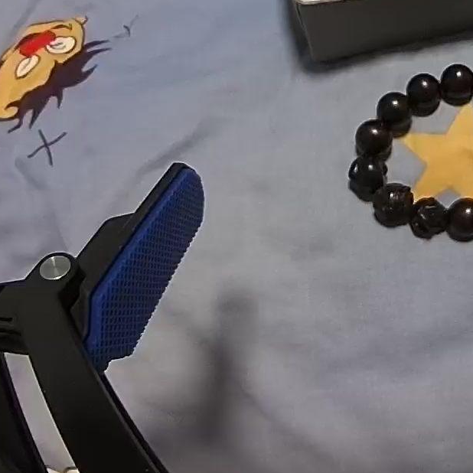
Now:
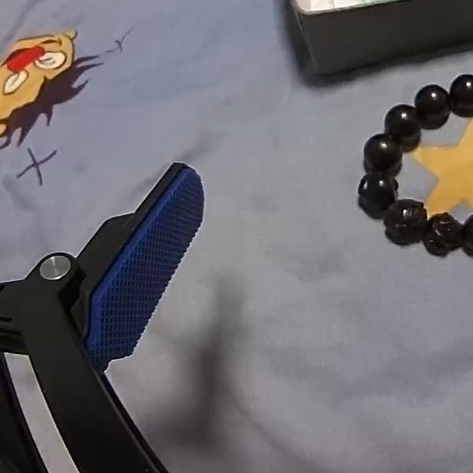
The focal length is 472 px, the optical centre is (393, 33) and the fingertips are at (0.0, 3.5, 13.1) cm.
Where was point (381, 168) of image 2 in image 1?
[371, 153]
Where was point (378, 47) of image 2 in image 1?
[374, 35]
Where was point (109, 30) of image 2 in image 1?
[118, 17]
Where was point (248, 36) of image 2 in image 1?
[251, 24]
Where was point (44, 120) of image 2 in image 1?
[54, 103]
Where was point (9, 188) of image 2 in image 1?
[21, 169]
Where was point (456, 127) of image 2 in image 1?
[446, 115]
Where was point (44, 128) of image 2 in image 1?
[55, 110]
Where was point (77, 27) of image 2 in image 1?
[87, 13]
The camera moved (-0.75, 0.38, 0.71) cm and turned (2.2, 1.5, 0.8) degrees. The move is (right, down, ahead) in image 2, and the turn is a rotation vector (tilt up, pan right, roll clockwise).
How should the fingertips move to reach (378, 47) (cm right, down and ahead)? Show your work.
Same point in image 1: (374, 35)
Lens distortion: small
Corrected for the turn = (374, 35) rotated by (-2.2, -1.5, -0.8) degrees = (362, 54)
Disparity in x = 362 − 378 = -16 px
Pixels from centre = 362 − 393 = -31 px
Depth = (focal length × move right − pixels from centre × move ahead) ÷ disparity = (472 × (-0.75) − (-31) × 0.71) ÷ (-16) = (-354 − (-22.01)) ÷ (-16) = -331.99 ÷ (-16) = 20.7 cm
Right of the camera = (x − centre x) × depth ÷ focal length = (378 − 393) × 20.7 ÷ 472 = -0.7 cm
Down from the camera = (y − centre y) × depth ÷ focal length = (47 − 33) × 20.7 ÷ 472 = 0.6 cm
From the fingertips = (right, down, depth) − fingertips = (-0.7, 0.6, 20.7) − (0.0, 3.5, 13.1) = (-0.7, -2.9, 7.6) cm
If I closed now, would that point be between the fingertips? no
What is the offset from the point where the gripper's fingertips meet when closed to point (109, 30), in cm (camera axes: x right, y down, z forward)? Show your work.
Same point in image 1: (118, 17)
Lens distortion: too large to triangulate
Depth ≈ 24.4 cm
Right of the camera ≈ -16.8 cm
Down from the camera ≈ -0.2 cm
From the fingertips = (right, down, depth) − fingertips = (-16.8, -0.2, 24.4) − (0.0, 3.5, 13.1) = (-16.8, -3.7, 11.3) cm
If I closed now, would that point be between the fingertips? no
